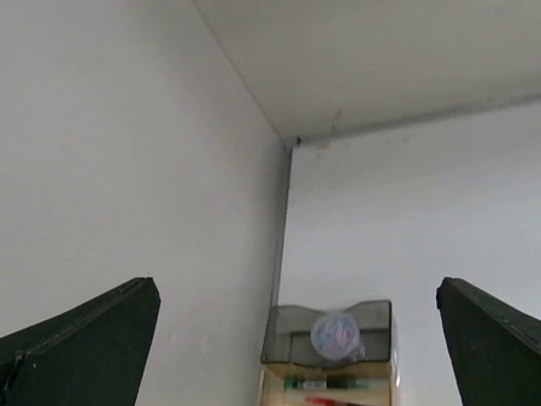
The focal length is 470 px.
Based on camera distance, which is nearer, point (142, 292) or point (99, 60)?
point (142, 292)

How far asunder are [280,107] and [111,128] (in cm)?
40.4

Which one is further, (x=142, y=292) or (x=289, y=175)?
(x=289, y=175)

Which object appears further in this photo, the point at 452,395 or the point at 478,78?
the point at 478,78

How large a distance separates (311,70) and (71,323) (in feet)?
2.359

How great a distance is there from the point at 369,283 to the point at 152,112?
0.358 metres

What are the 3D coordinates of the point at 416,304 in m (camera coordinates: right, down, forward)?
(0.193, 0.134, 0.604)

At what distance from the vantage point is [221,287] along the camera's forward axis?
62.4 cm

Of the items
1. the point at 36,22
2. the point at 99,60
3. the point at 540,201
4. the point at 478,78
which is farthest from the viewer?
the point at 478,78

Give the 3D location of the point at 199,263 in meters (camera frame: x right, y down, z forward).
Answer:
(-0.087, 0.075, 0.591)

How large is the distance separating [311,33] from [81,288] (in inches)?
19.61

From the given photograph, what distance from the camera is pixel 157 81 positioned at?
0.581m

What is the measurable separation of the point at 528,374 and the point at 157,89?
0.553m

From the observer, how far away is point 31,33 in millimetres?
427

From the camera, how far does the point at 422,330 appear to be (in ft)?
1.899

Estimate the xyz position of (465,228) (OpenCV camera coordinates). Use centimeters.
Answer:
(27.5, 3.5, 64.1)

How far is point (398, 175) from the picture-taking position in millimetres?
744

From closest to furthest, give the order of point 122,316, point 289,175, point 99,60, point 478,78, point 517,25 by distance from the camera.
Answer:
point 122,316, point 99,60, point 517,25, point 478,78, point 289,175

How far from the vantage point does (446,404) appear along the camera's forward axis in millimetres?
516

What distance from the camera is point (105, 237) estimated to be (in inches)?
18.00

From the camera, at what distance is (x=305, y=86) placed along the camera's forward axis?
80.1cm

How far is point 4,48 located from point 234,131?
0.377 metres

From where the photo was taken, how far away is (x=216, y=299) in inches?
24.00
